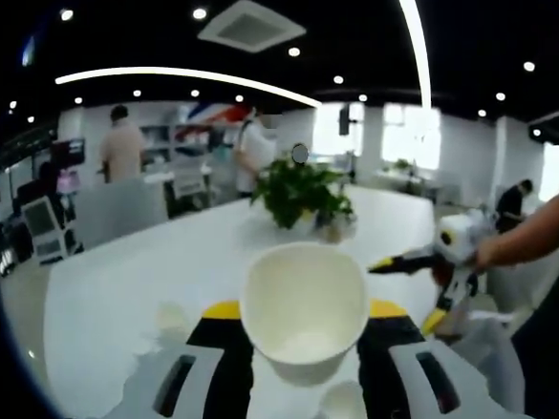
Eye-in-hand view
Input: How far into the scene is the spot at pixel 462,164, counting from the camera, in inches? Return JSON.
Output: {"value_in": 139}
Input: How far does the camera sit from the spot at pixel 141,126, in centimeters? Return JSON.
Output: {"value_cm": 377}
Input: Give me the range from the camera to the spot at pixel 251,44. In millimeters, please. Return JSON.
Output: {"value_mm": 1960}
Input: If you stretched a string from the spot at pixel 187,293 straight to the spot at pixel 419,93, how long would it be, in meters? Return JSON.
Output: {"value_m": 5.28}
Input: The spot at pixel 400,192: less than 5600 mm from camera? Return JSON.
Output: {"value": true}
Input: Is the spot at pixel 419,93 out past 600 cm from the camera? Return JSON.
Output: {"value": false}
